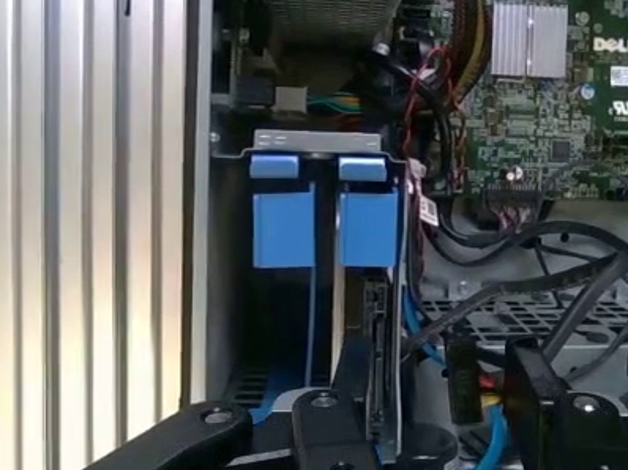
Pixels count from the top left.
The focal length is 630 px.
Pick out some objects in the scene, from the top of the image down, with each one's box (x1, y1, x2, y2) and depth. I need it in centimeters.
1. black cable: [372, 52, 454, 191]; 28.1 cm
2. black cable: [439, 200, 514, 249]; 35.8 cm

